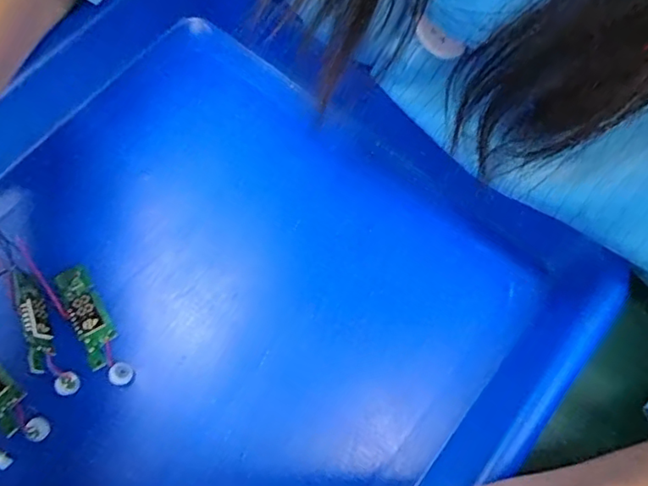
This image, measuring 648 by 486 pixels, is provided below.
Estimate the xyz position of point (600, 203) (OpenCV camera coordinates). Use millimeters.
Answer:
(85, -12, 170)

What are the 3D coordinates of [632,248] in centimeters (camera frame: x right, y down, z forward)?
(10.1, 0.2, 18.0)

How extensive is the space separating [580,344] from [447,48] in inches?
4.55

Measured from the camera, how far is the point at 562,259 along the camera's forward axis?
0.710ft

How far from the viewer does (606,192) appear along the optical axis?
16.6 cm

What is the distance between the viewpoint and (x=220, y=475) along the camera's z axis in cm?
21.5

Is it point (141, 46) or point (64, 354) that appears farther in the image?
point (141, 46)

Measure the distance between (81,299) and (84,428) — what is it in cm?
4.8

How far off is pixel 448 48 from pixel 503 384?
12.5 centimetres

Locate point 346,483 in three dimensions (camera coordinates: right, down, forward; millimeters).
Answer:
(9, 91, 210)

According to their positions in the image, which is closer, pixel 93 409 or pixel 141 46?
pixel 93 409

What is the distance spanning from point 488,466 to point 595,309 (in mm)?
69

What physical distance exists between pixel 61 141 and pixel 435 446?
0.200m

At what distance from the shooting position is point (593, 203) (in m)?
0.171

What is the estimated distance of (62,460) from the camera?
0.198 meters

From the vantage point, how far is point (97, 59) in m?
0.249

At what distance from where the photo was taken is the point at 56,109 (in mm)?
242

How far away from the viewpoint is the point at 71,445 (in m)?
0.201

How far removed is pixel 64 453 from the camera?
0.200 m
